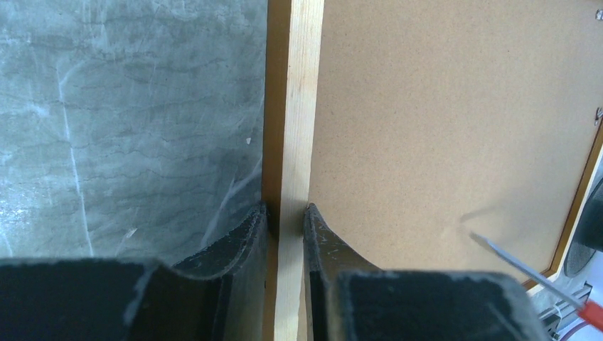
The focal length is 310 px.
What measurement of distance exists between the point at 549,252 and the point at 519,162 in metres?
0.193

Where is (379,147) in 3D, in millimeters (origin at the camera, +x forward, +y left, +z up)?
(172, -44, 14)

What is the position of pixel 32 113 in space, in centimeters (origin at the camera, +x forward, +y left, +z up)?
(9.9, 8.7, 1.9)

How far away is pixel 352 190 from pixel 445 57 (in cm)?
9.7

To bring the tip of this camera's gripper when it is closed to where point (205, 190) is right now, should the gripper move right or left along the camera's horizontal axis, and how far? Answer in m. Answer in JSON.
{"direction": "left", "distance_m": 0.036}

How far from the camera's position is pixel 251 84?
13.4 cm

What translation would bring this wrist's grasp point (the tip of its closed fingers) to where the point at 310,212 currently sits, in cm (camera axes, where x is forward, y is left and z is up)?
(-2.3, -1.0, 0.1)

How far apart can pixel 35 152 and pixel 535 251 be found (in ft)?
1.476

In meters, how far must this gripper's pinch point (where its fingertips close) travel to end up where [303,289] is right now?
0.048

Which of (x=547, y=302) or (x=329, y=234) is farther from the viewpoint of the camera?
(x=547, y=302)

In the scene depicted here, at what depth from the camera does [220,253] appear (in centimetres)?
8.4

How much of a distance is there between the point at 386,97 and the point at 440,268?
0.159 meters

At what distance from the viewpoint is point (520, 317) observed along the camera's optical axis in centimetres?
3.1

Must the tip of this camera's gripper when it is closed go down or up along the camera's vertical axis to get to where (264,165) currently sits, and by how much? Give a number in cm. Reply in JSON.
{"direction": "up", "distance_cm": 2.1}

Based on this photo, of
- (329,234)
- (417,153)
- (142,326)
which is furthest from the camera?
(417,153)

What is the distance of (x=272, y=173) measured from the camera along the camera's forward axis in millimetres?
140

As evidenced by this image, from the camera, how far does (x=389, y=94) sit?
16.5 cm

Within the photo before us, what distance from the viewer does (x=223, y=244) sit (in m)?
0.092

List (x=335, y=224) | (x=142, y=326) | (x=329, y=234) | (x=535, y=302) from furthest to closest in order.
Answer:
(x=535, y=302)
(x=335, y=224)
(x=329, y=234)
(x=142, y=326)

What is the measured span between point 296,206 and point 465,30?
0.489 ft

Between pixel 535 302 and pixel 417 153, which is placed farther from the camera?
pixel 535 302

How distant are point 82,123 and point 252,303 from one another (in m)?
0.085

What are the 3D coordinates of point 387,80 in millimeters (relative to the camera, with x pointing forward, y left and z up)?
(162, -46, 49)

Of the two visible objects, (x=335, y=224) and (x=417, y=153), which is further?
(x=417, y=153)

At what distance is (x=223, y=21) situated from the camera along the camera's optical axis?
121 mm

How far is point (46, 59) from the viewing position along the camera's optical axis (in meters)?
0.097

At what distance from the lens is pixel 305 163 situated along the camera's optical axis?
5.41 inches
